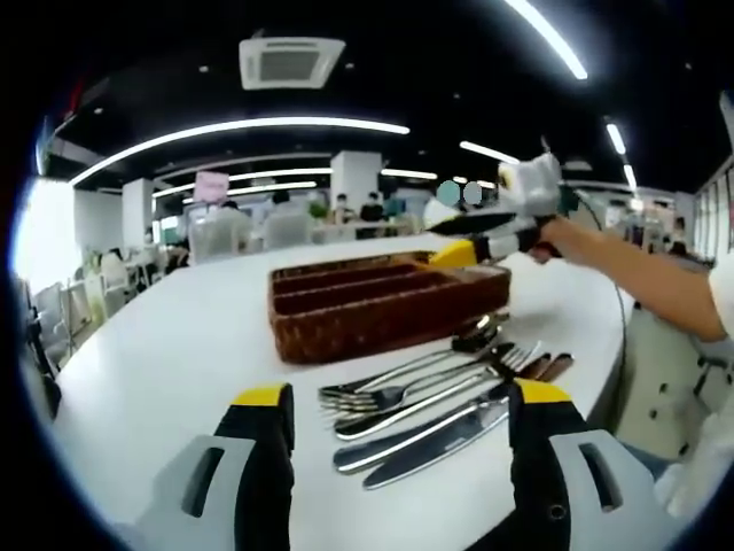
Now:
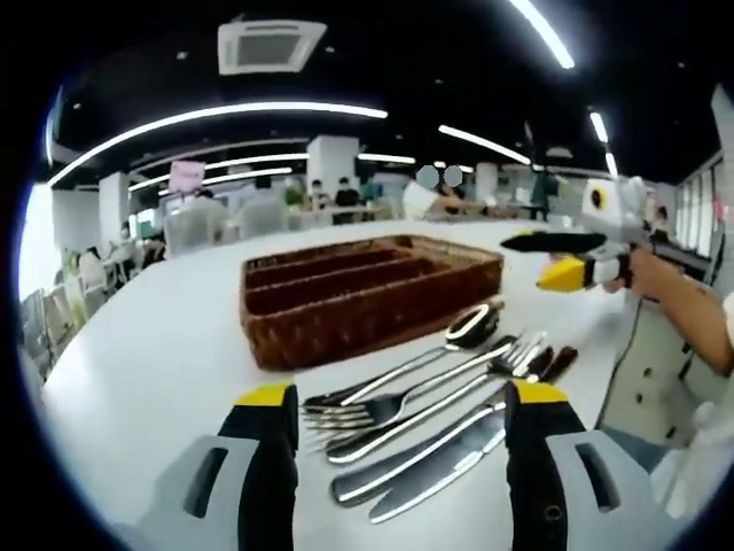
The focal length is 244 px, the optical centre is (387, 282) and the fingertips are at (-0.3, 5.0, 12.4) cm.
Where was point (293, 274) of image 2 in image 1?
[316, 284]
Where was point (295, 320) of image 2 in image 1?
[317, 321]
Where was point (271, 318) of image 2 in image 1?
[296, 318]
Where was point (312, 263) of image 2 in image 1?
[334, 274]
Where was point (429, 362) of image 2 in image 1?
[435, 362]
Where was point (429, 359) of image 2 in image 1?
[435, 360]
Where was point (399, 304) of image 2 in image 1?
[411, 311]
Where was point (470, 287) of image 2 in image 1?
[478, 299]
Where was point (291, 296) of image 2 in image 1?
[314, 301]
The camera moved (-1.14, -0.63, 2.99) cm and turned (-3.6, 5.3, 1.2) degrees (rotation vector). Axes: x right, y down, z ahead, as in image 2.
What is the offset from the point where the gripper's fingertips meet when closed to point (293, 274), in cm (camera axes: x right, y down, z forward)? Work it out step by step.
In image 1: (316, 284)
Lens distortion: small
Without the rotation = (316, 284) rotated by (3.6, -5.3, -1.2) degrees = (291, 270)
Shift in y = 270 − 274 = -4 px, too small to triangulate
Depth ≈ 33.4 cm
Right of the camera ≈ -13.6 cm
Down from the camera ≈ -1.2 cm
Offset = (right, down, depth) − fingertips = (-13.6, -1.2, 33.4) − (-0.3, 5.0, 12.4) = (-13.3, -6.2, 21.0) cm
Is that point where the fingertips would close? no
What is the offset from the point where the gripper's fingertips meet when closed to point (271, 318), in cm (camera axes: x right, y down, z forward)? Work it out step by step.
In image 1: (296, 318)
Lens distortion: too large to triangulate
Depth ≈ 17.1 cm
Right of the camera ≈ -8.9 cm
Down from the camera ≈ 2.7 cm
Offset = (right, down, depth) − fingertips = (-8.9, 2.7, 17.1) − (-0.3, 5.0, 12.4) = (-8.6, -2.3, 4.7) cm
Is that point where the fingertips would close? no
